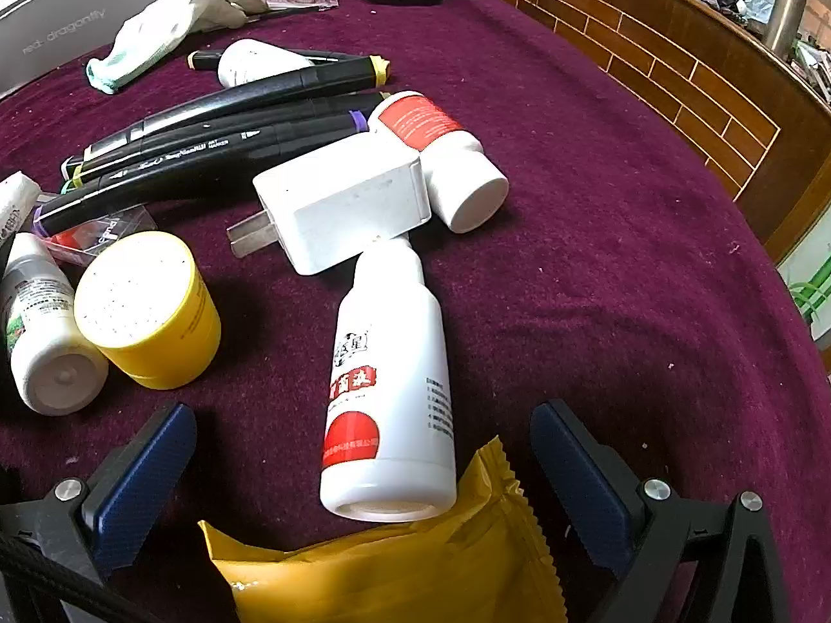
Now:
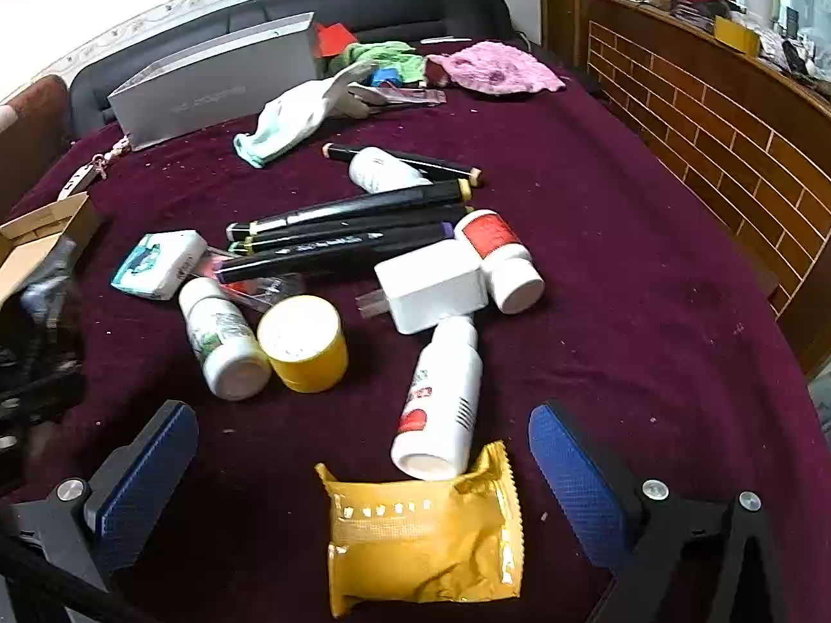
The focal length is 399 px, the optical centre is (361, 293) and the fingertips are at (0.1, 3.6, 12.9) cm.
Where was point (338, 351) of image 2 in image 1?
[200, 317]
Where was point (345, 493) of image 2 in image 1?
[257, 579]
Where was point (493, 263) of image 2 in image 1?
[432, 159]
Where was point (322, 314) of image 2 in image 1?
[168, 258]
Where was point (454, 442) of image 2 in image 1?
[434, 462]
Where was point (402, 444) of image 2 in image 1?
[342, 478]
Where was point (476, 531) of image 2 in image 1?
[493, 597]
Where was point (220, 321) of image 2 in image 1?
[26, 294]
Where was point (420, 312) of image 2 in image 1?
[328, 239]
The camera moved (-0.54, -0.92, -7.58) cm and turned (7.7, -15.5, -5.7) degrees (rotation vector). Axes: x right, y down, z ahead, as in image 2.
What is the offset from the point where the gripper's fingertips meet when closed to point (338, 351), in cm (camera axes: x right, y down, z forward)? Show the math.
In image 1: (200, 317)
Lens distortion: too large to triangulate
Depth by eye ≈ 18.6 cm
Right of the camera = (x - centre x) × depth / focal length = (338 - 361) × 18.6 / 399 = -1.1 cm
Down from the camera = (y - centre y) × depth / focal length = (351 - 293) × 18.6 / 399 = 2.7 cm
From the fingertips = (right, down, depth) - fingertips = (-1.1, 2.7, 18.6) - (0.1, 3.6, 12.9) = (-1.2, -0.9, 5.7) cm
If I closed now, would that point be between the fingertips? no
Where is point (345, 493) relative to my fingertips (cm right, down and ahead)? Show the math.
In image 1: (257, 579)
Lens distortion: too large to triangulate
Depth by eye ≈ 13.5 cm
Right of the camera ≈ -0.6 cm
Down from the camera ≈ 7.4 cm
From the fingertips = (right, down, depth) - fingertips = (-0.6, 7.4, 13.5) - (0.1, 3.6, 12.9) = (-0.7, 3.8, 0.6) cm
If I closed now, would that point be between the fingertips? no
